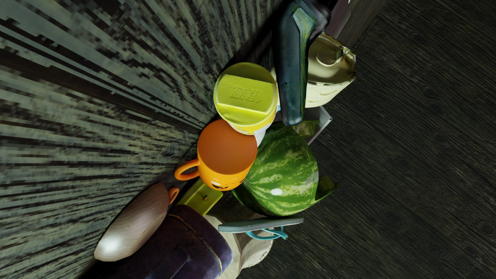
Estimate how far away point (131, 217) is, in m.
0.428
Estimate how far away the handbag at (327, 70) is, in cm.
50.6
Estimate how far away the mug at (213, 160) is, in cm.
49.5
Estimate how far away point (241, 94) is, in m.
0.377
